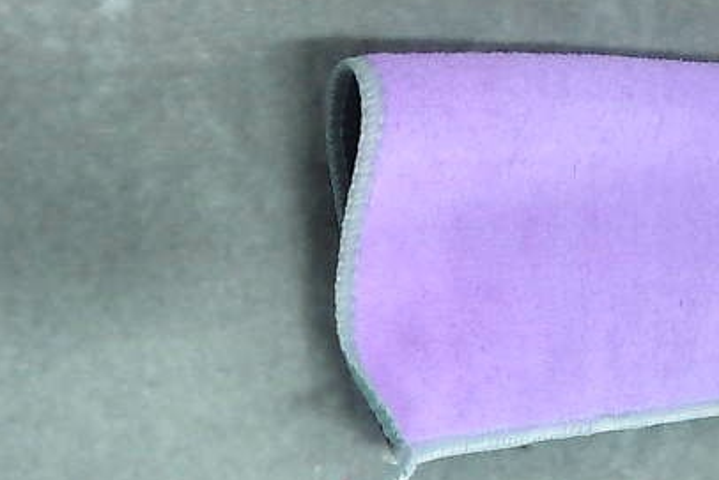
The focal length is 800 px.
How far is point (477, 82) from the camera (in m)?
0.23
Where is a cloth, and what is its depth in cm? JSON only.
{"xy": [583, 247], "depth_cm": 26.8}
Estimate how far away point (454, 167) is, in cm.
23.2
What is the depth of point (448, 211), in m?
0.24
